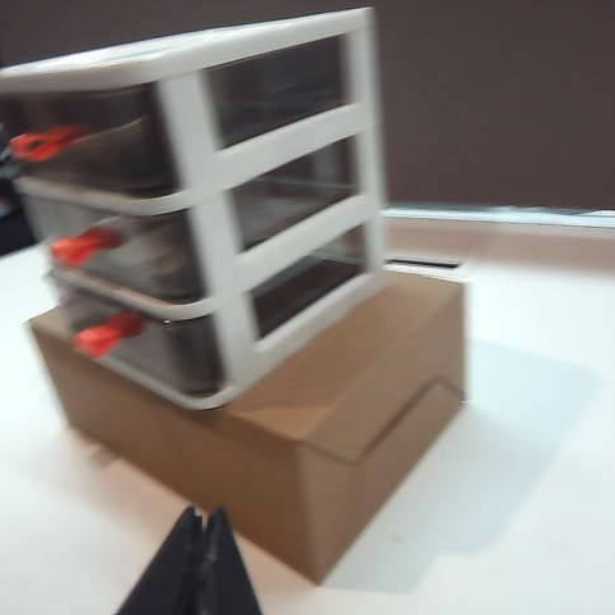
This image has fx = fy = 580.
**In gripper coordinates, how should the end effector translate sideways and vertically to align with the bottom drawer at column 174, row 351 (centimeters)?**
left: 3.6; down: 8.2

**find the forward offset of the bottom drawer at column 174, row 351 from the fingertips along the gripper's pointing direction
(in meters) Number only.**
0.162

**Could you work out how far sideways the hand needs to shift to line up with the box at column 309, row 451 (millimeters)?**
right: 28

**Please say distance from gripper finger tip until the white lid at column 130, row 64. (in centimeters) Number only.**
17.6

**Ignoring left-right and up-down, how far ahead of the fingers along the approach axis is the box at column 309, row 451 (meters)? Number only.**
0.125

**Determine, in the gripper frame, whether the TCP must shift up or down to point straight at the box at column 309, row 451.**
down

